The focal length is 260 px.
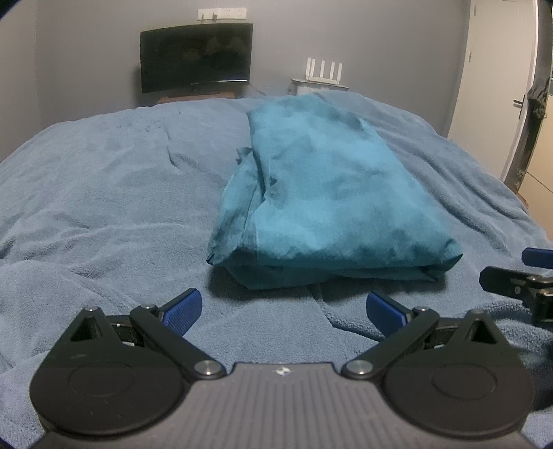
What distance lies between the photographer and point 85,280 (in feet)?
0.707

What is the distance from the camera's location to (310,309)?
0.814 ft

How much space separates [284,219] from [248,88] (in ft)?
6.155

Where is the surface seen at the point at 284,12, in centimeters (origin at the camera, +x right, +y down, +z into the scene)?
(3.4, -166.7, 143.3)

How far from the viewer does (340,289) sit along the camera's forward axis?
10.98 inches

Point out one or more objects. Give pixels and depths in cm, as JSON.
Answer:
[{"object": "teal garment", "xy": [332, 204], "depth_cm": 28.0}, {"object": "blue bed blanket", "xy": [104, 214], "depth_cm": 32.3}]

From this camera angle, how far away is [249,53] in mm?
1491

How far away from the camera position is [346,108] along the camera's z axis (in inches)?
34.95

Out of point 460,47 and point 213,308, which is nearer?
point 213,308

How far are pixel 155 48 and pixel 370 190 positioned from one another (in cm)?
182.1

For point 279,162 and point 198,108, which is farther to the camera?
point 198,108

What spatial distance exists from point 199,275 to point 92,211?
22.5 centimetres

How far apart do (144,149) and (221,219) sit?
38.3 centimetres

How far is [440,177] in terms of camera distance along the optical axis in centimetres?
49.1

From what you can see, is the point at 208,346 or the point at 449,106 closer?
the point at 208,346

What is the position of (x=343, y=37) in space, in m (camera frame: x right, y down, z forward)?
(0.513, -1.581, 1.624)

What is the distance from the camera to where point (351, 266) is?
0.808ft

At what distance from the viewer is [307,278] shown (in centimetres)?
25.9
